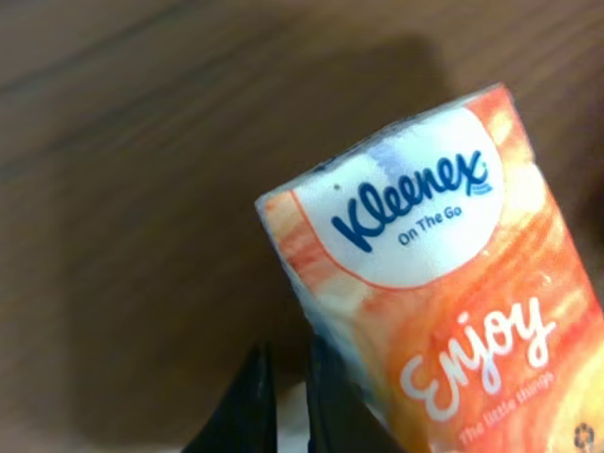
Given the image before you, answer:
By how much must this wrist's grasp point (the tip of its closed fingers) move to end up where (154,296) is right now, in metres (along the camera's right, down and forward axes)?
(-0.029, -0.018, 0.001)

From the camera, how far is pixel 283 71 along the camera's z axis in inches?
3.88

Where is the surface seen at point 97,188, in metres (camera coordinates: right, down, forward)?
(-0.048, -0.009, 0.093)

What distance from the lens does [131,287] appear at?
9.5cm

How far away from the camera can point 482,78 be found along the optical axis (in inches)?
4.17

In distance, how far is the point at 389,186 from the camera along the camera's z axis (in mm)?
76

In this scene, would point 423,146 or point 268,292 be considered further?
point 268,292

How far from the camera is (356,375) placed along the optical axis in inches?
3.16

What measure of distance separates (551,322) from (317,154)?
0.06 meters

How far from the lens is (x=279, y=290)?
100mm

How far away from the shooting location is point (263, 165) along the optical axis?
0.10m

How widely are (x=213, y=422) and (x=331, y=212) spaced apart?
0.131 feet

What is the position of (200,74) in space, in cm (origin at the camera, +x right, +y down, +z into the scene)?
(-2.4, -3.6, 9.6)

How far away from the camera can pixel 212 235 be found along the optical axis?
0.319 ft

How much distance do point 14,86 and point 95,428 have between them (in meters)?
0.08

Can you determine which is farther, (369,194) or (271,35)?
(271,35)

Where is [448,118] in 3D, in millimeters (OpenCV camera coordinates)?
(27, -20, 78)

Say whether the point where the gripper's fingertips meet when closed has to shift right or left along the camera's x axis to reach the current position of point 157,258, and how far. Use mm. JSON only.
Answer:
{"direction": "left", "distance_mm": 28}

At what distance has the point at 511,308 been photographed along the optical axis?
0.269 ft

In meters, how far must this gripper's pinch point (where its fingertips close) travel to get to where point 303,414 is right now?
0.02

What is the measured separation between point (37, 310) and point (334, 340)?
2.75 inches

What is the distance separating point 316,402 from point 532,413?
0.05 metres

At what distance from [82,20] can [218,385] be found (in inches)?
3.65
